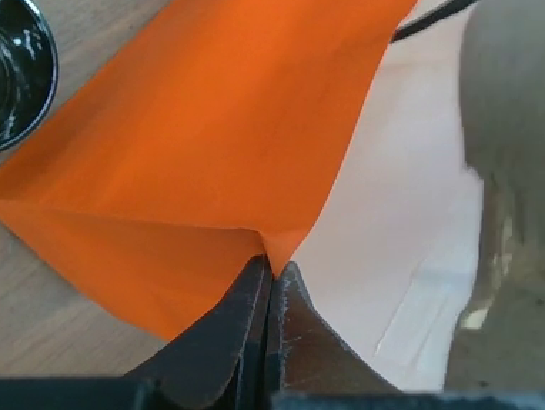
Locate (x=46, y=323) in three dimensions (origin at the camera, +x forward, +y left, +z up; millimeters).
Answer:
(373, 146, -76)

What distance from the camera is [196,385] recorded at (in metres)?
0.070

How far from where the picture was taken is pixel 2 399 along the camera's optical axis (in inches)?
1.35

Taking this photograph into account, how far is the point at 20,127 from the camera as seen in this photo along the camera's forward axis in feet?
0.897

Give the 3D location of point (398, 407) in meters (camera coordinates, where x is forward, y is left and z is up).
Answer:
(0.033, -0.008, -0.012)

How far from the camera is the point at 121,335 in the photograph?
401 mm

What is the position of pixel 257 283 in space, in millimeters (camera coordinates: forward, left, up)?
(118, 3, -16)

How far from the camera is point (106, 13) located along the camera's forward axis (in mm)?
377

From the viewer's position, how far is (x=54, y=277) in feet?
1.224

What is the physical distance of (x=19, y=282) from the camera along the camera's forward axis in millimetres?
362

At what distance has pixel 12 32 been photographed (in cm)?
27.8

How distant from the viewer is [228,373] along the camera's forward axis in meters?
0.074
